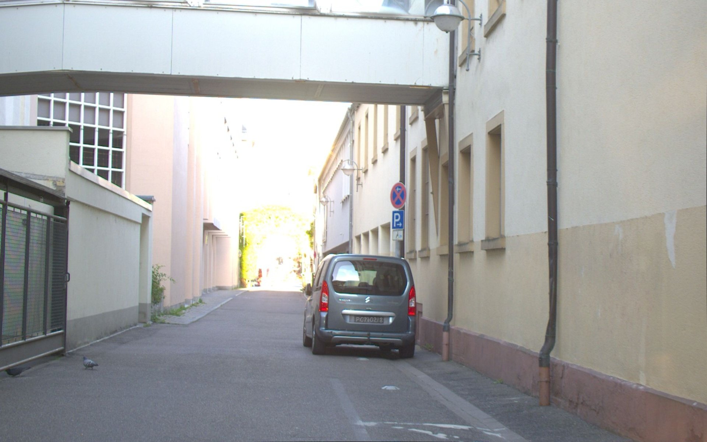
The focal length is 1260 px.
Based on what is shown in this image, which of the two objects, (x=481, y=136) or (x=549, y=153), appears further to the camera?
(x=481, y=136)

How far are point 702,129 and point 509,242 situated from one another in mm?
8661

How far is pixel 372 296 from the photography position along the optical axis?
2162cm

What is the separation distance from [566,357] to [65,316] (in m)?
8.54

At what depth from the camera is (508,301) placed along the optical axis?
16.4 m

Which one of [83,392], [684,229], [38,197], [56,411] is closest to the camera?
[684,229]

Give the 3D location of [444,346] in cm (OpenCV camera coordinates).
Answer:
(170, 235, 2298)

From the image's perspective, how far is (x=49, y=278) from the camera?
1909 centimetres

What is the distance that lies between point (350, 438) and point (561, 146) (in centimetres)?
387

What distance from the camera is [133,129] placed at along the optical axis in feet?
123

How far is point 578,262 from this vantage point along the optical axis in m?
12.3

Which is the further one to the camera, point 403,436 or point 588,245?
point 588,245

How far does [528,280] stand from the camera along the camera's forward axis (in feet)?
49.2

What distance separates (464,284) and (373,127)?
2339 centimetres

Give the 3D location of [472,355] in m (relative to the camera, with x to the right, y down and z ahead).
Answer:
(1.86, 2.11, 19.31)

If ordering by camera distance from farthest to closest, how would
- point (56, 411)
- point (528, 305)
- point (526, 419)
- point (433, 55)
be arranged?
point (433, 55), point (528, 305), point (526, 419), point (56, 411)

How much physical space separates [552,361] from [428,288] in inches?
491

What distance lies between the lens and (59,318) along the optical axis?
700 inches

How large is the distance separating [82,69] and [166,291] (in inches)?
524

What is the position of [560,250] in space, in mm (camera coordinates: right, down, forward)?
(2103, 335, 12662)

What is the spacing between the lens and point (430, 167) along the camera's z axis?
26.2m

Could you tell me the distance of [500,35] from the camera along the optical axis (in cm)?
1717

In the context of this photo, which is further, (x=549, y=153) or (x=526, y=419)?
(x=549, y=153)
